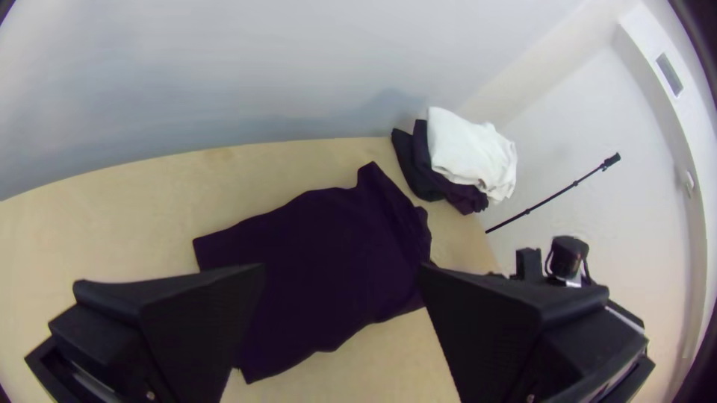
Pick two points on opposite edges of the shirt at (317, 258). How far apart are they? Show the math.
True size ≈ 18.9 cm
Endpoints: (292, 199), (351, 336)
Size in pixels = √((351 − 292)² + (336 − 199)²) = 149 px
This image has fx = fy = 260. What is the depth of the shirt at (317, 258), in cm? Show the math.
Distance from the camera = focal length × true size / size in pixels = 260 × 18.9 / 149 = 33.0 cm
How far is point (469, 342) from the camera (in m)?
0.066
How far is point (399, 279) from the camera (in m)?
0.352
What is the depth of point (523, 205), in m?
1.466
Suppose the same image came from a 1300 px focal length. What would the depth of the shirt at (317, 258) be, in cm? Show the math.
Distance from the camera = focal length × true size / size in pixels = 1300 × 18.9 / 149 = 164.9 cm
